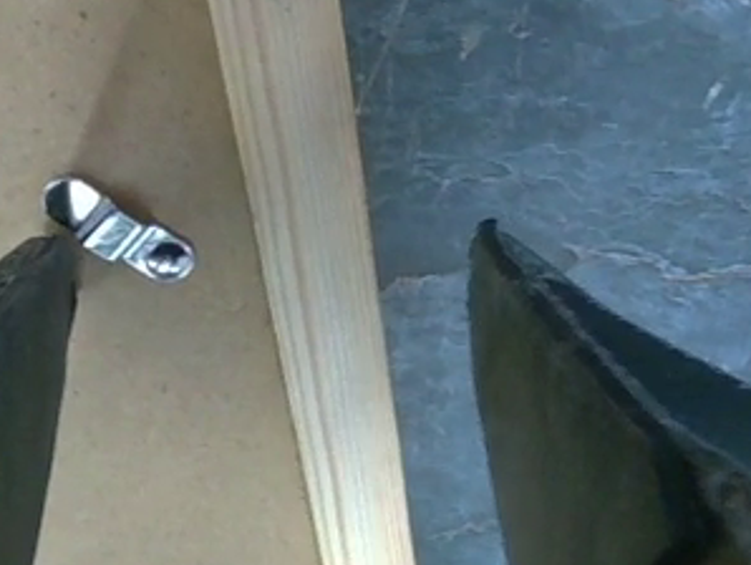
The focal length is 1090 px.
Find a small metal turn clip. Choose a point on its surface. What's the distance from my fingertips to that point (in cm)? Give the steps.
Where the fingertips would meet: pixel (267, 255), depth ≈ 15.0 cm
Small metal turn clip: pixel (124, 240), depth ≈ 15.6 cm
Ahead = object depth − fingertip depth = 15.6 − 15.0 = 0.6 cm
Right of the fingertips ≈ -2.1 cm
Down from the fingertips ≈ -0.1 cm
Straight-line distance = √(ahead² + right² + down²) = √(0.6² + (-2.1)² + (-0.1)²) = 2.2 cm
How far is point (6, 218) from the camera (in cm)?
15.6
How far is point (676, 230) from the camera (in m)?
0.175
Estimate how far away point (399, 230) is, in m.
0.169
